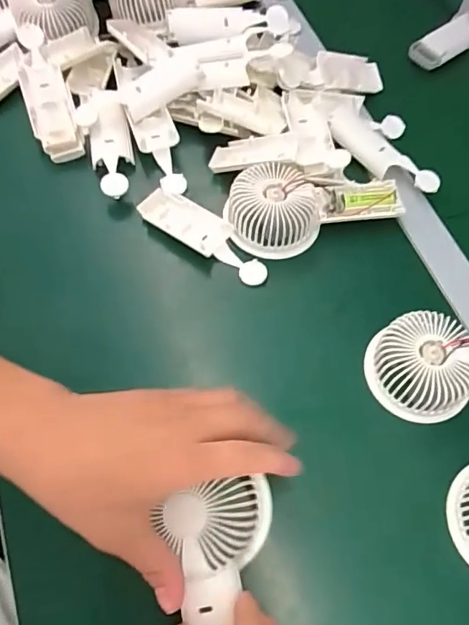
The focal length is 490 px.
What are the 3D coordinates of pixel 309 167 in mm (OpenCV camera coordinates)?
(79, -137, 478)

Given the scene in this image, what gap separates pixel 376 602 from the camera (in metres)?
0.384

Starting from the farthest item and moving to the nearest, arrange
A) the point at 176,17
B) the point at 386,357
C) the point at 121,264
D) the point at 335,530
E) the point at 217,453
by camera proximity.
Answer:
the point at 176,17, the point at 121,264, the point at 335,530, the point at 386,357, the point at 217,453

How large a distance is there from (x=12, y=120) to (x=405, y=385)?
1.580ft

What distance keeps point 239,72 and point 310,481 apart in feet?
1.378

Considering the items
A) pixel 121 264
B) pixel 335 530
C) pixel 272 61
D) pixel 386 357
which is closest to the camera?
pixel 386 357

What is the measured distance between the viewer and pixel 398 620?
0.372 m

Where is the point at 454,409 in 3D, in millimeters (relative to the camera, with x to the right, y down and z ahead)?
(179, 80, 365)

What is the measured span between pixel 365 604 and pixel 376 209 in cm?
35.4

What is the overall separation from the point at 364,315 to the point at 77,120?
0.344 metres

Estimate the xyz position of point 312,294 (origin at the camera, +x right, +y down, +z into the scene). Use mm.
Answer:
(75, -12, 429)

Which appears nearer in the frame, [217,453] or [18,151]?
[217,453]

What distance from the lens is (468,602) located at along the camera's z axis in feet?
1.183

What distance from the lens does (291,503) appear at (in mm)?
434

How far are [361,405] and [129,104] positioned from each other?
378mm

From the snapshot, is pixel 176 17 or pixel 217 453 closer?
pixel 217 453

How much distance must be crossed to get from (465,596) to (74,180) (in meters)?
0.525

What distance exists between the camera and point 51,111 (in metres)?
0.524

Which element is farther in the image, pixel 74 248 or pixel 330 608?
pixel 74 248

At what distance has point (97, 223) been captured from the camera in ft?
1.625

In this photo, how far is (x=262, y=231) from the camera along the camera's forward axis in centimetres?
44.7

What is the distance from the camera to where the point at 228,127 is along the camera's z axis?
511mm

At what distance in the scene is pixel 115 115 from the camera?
1.709ft
